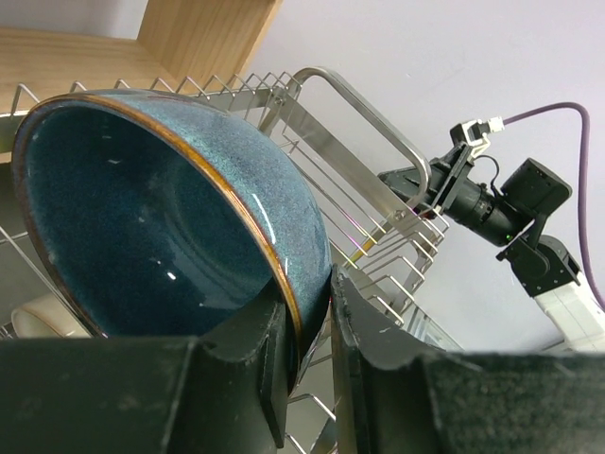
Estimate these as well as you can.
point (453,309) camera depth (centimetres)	90.8
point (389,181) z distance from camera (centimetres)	47.8
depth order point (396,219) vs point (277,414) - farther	point (396,219)
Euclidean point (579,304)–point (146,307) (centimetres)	49.3
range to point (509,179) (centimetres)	48.5
